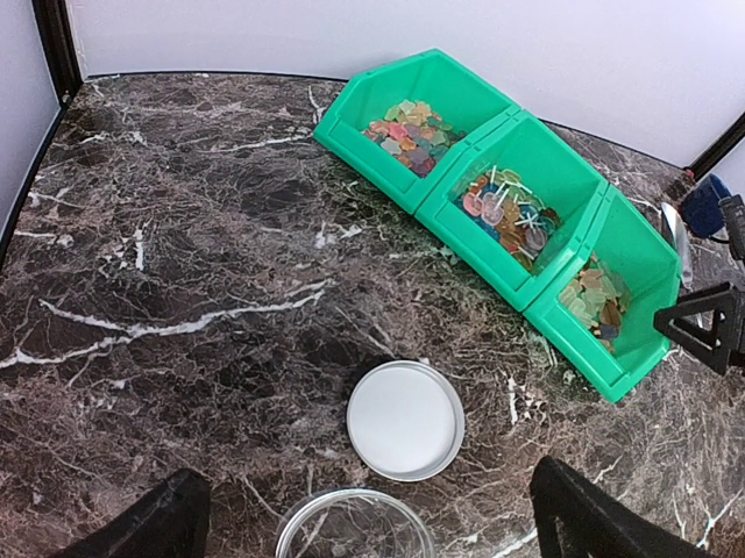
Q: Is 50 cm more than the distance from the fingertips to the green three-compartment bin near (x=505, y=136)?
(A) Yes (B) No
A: (A) Yes
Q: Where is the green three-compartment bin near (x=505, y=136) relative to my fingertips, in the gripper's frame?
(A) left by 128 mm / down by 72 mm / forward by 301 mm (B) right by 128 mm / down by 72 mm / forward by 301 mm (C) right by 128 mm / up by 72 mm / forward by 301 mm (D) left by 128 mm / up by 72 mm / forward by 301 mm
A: (C) right by 128 mm / up by 72 mm / forward by 301 mm
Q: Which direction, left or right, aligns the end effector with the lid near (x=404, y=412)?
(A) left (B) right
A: (B) right
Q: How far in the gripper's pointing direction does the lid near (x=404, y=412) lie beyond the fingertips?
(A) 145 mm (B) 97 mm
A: (A) 145 mm
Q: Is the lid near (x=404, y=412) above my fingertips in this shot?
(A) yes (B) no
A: (A) yes
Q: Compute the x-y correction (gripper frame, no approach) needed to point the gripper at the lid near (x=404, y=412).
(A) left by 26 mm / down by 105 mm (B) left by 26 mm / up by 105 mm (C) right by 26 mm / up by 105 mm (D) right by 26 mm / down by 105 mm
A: (D) right by 26 mm / down by 105 mm
